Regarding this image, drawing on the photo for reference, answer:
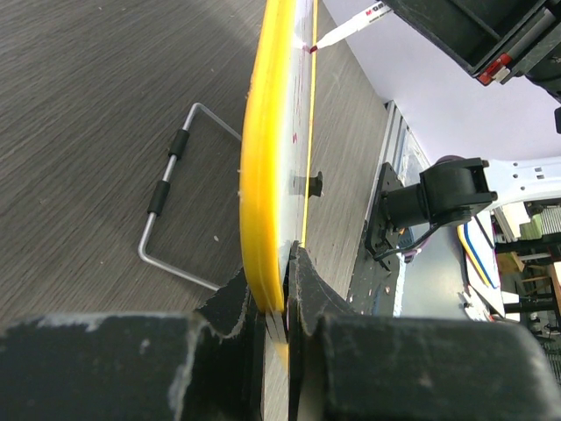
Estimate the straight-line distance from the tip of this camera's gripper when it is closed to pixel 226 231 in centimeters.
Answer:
15.9

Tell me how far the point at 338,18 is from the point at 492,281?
2.473 ft

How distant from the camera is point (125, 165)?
246mm

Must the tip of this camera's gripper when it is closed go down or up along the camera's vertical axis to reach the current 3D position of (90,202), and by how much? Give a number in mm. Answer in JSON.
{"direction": "up", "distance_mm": 25}

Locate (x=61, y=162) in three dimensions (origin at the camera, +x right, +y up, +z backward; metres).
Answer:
(-0.138, 0.031, -0.214)

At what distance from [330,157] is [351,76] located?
0.719 ft

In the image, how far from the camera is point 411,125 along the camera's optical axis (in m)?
0.772

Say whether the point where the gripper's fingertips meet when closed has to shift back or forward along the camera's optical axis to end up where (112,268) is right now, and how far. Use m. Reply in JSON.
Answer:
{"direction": "forward", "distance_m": 0.072}

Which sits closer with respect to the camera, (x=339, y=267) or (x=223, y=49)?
(x=223, y=49)

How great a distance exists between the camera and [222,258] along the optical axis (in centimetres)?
29.0

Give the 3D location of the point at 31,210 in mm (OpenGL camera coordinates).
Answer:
(-144, 1, -195)

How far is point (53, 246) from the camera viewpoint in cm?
20.0

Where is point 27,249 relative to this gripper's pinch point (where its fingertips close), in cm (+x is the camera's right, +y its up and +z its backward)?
(-13.8, -0.2, -4.1)

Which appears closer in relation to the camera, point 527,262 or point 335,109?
point 335,109

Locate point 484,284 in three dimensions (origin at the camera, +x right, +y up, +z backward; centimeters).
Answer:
(52.1, -18.5, -87.5)

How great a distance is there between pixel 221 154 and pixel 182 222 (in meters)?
0.081

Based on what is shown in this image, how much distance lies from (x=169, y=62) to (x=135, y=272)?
7.28 inches

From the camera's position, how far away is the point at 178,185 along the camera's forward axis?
0.275m

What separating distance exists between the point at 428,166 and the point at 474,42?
626mm

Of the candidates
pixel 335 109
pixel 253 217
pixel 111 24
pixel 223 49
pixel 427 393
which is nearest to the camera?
pixel 427 393

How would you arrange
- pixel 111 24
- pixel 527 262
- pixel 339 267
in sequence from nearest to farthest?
pixel 111 24, pixel 339 267, pixel 527 262

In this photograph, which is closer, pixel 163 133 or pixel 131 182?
pixel 131 182

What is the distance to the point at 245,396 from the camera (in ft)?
0.205

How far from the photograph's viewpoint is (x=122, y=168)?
0.243 metres

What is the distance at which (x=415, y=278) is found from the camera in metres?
0.587

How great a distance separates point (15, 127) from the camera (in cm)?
20.0

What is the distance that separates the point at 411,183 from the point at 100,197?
1.970 ft
